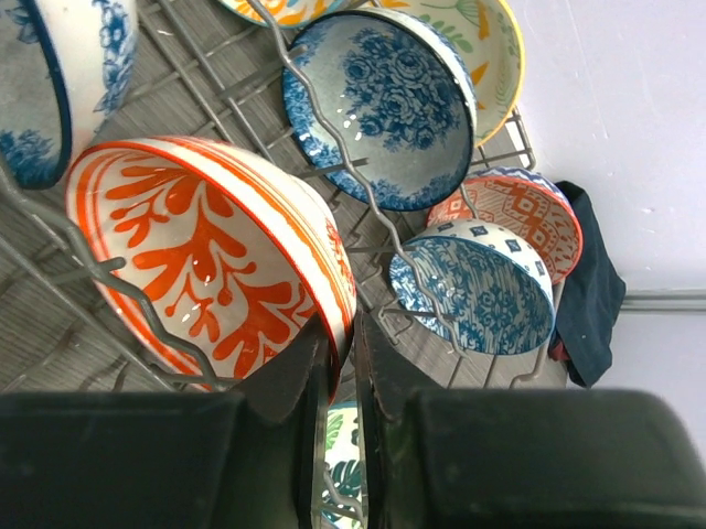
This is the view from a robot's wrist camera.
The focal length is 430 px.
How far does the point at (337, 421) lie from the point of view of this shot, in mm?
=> 240 mm
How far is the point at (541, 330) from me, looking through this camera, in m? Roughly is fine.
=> 0.29 m
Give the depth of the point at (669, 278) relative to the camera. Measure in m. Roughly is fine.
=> 0.67 m
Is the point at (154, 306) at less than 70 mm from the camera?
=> no
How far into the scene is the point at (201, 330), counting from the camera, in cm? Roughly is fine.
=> 18 cm
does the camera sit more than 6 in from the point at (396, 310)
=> yes
